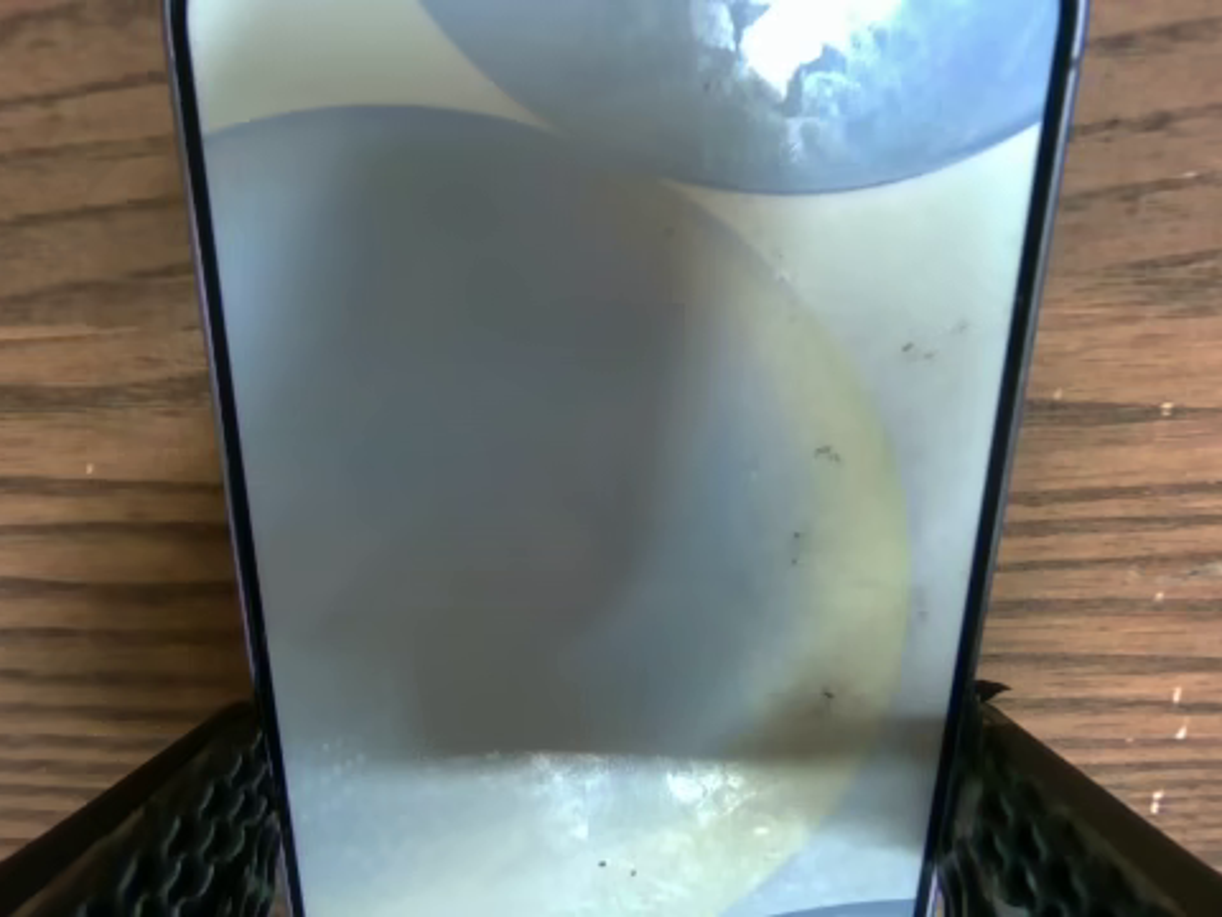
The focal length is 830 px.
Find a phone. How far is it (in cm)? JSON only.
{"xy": [622, 240], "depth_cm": 7.4}
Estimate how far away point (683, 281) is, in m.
0.075
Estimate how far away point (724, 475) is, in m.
0.080
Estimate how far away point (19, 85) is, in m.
0.078
